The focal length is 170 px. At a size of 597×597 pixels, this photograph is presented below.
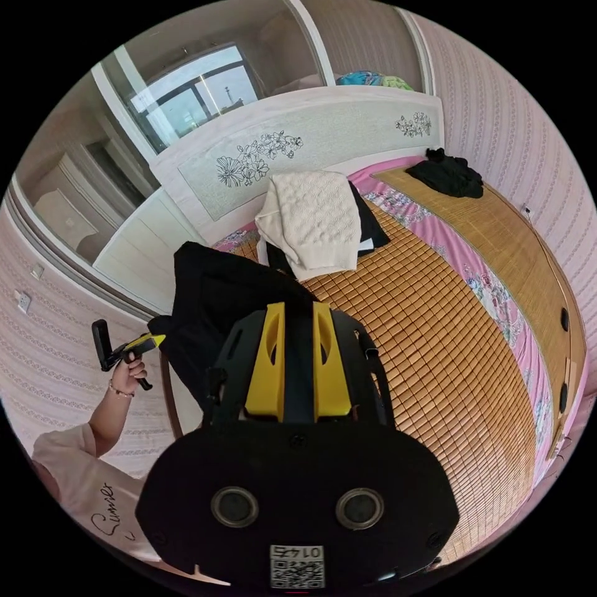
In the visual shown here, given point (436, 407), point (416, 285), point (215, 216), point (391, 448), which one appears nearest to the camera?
point (391, 448)

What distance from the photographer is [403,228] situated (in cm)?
56.8

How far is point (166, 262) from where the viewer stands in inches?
30.59

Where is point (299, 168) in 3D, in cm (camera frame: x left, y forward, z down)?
(0.3, 61.6, -58.1)

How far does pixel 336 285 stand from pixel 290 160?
0.55m

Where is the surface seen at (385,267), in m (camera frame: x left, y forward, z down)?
(-0.278, 0.516, -0.118)

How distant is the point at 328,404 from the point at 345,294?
0.47m

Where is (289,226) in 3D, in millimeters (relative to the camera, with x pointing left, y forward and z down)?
(27, 419, -197)

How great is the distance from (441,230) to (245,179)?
808 mm

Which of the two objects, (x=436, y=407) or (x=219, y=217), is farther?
(x=219, y=217)

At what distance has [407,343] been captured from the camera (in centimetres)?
40.8

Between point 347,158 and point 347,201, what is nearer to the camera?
point 347,201

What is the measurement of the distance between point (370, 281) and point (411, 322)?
0.576 feet

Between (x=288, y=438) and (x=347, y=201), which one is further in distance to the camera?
(x=347, y=201)

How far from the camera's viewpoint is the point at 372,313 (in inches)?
18.46

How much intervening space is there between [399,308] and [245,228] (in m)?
0.71

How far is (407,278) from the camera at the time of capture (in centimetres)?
48.0

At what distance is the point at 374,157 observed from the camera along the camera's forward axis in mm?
670

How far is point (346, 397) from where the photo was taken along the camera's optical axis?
62 millimetres

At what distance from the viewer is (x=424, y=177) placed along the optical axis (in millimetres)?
640

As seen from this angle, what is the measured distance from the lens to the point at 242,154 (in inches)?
19.27

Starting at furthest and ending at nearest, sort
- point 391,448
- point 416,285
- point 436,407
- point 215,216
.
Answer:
1. point 215,216
2. point 416,285
3. point 436,407
4. point 391,448

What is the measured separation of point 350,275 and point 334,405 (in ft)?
1.69
